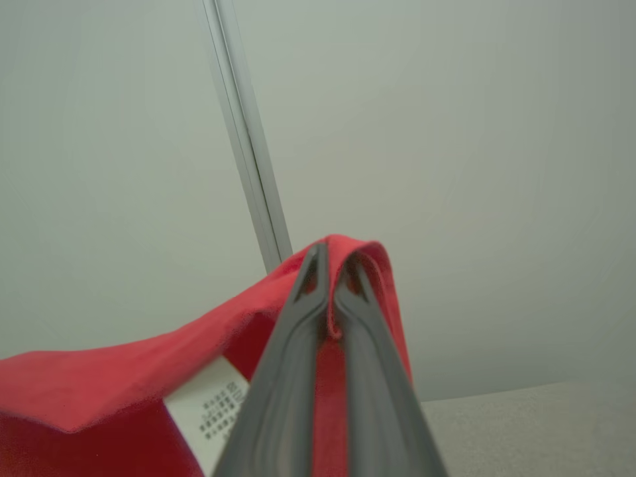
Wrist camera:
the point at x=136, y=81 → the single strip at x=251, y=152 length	28cm
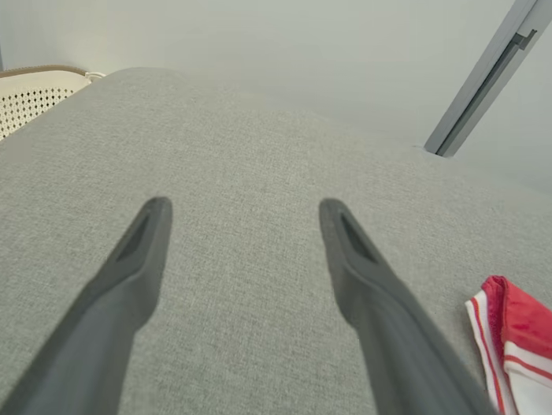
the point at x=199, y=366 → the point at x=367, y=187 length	23cm
